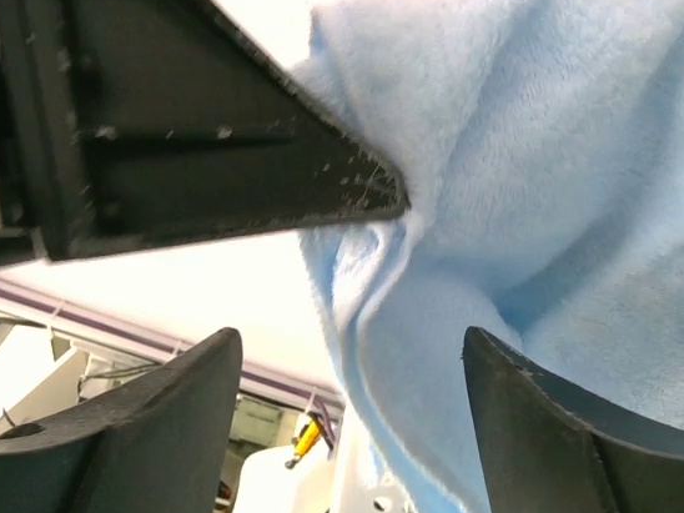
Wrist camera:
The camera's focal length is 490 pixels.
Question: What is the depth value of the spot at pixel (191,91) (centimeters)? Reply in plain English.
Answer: The camera is separated from the spot at pixel (191,91) by 10.9 centimeters.

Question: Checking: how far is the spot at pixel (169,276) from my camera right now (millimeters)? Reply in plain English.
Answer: The spot at pixel (169,276) sits 505 millimeters from the camera.

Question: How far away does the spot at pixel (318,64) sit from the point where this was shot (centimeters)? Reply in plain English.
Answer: In this image, the depth of the spot at pixel (318,64) is roughly 12.1 centimeters.

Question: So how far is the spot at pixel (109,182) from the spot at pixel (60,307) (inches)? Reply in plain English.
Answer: The distance from the spot at pixel (109,182) to the spot at pixel (60,307) is 21.4 inches.

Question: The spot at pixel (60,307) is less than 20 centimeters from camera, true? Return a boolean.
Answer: false

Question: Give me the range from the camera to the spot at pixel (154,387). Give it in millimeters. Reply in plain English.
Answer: The camera sees the spot at pixel (154,387) at a depth of 96 millimeters.

